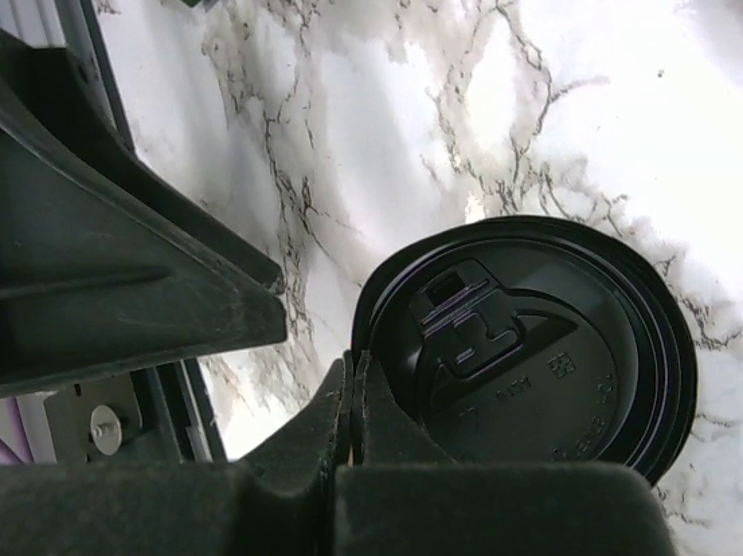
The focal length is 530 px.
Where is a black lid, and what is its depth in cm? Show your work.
Location: (526, 337)
Edges: (355, 322), (695, 360)
Span in pixels = sqrt((695 - 355)**2 + (360 - 322)**2) = 342 px
Actual span ~ 9.6 cm
Distance from the camera = focal length * actual span / span in pixels = 530 * 9.6 / 342 = 14.9 cm
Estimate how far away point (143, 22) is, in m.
0.293
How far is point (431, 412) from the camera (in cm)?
15.2
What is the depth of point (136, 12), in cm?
29.6
